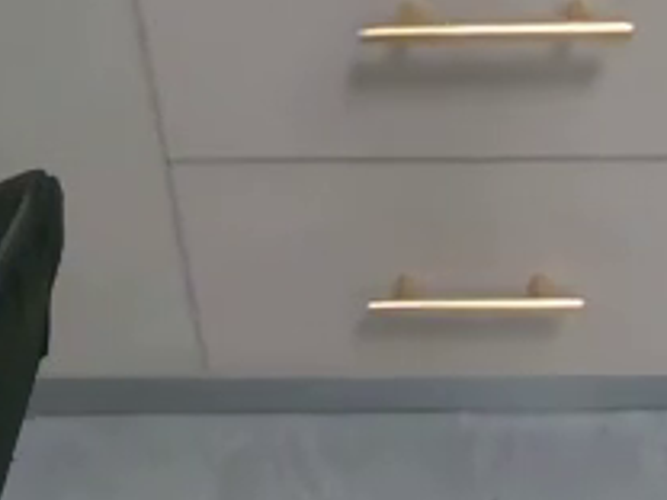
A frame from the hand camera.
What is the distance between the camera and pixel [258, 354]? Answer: 79.3 cm.
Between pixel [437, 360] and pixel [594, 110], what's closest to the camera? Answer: Pixel [594, 110].
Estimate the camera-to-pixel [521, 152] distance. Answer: 64.8 cm.
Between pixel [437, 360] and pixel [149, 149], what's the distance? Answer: 27.4 cm.
